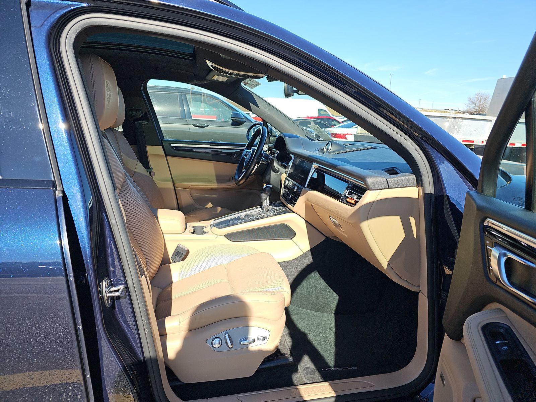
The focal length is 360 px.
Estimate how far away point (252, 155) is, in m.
1.98
